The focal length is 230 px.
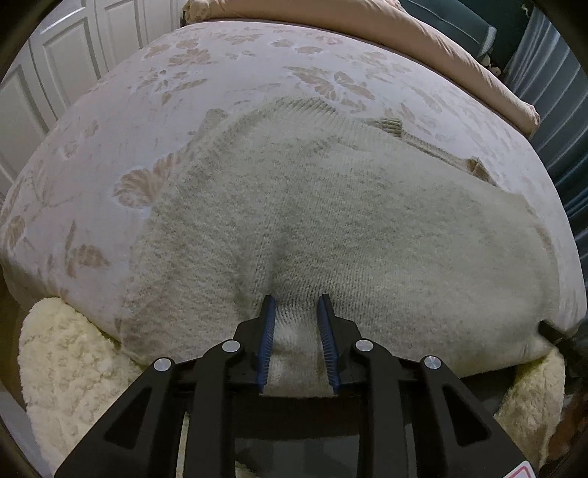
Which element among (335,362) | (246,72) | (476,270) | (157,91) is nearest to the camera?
(335,362)

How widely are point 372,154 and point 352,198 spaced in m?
0.057

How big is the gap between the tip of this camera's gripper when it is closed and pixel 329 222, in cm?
5.3

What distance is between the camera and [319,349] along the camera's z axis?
105mm

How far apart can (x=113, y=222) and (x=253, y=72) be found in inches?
11.01

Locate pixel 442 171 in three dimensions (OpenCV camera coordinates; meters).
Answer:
(0.145, -0.074, 0.183)

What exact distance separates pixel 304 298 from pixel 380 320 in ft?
0.146

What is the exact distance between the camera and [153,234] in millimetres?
112

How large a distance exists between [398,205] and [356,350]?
11.1 cm

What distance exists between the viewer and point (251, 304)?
11.3cm

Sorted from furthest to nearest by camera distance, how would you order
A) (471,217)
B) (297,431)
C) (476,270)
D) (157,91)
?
(157,91), (471,217), (476,270), (297,431)

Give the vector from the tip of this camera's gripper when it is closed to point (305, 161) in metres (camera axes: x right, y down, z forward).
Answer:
(0.006, -0.093, 0.016)

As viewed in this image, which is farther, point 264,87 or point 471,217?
point 264,87

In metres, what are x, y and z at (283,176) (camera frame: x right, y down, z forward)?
(-0.008, -0.044, 0.139)

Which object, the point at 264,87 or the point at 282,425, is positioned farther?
the point at 264,87

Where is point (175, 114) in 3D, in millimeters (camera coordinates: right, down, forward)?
(-133, -145, 192)

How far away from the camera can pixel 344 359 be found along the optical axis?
0.237 ft

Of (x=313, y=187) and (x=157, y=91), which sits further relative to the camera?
(x=157, y=91)

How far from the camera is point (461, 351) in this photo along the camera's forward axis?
0.366 ft

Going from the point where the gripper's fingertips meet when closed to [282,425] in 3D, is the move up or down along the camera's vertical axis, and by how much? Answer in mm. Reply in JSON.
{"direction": "down", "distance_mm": 84}

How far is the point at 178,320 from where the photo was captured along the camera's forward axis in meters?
0.103

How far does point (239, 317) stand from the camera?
11.0 cm

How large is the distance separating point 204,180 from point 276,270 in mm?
73

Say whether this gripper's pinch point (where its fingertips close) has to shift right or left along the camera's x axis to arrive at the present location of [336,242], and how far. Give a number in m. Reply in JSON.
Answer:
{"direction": "right", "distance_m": 0.024}

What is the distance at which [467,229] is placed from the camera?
0.153 metres

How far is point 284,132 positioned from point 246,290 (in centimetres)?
12.0

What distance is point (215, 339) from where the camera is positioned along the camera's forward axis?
103 mm
